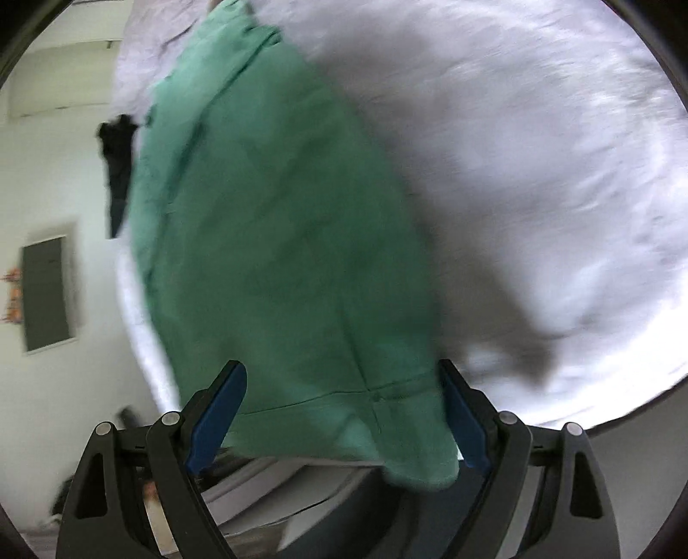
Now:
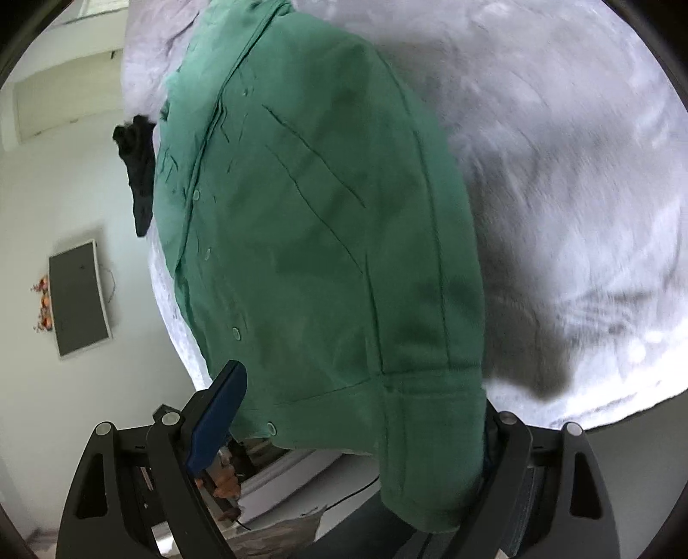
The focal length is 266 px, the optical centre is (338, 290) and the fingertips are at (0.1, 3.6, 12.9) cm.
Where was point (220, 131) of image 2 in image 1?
[199, 150]
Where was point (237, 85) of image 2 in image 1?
[221, 108]
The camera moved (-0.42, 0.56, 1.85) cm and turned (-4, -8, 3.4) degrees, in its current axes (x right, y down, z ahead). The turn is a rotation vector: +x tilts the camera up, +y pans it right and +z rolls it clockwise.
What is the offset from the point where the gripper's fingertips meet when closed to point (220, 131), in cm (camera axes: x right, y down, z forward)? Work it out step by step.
In image 1: (199, 150)
Lens distortion: too large to triangulate
Estimated depth ≈ 21.9 cm
Right of the camera ≈ -12.3 cm
Down from the camera ≈ -16.4 cm
Offset = (right, down, depth) - fingertips = (-12.3, -16.4, 21.9) - (0.1, 3.6, 12.9) = (-12.4, -20.0, 9.0) cm
Is that point where the fingertips would close? no
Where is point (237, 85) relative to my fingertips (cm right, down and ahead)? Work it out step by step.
In image 1: (221, 108)
Lens distortion: too large to triangulate
Estimated depth ≈ 17.4 cm
Right of the camera ≈ -9.2 cm
Down from the camera ≈ -18.6 cm
Offset = (right, down, depth) - fingertips = (-9.2, -18.6, 17.4) - (0.1, 3.6, 12.9) = (-9.3, -22.2, 4.5) cm
Is that point where the fingertips would close? no
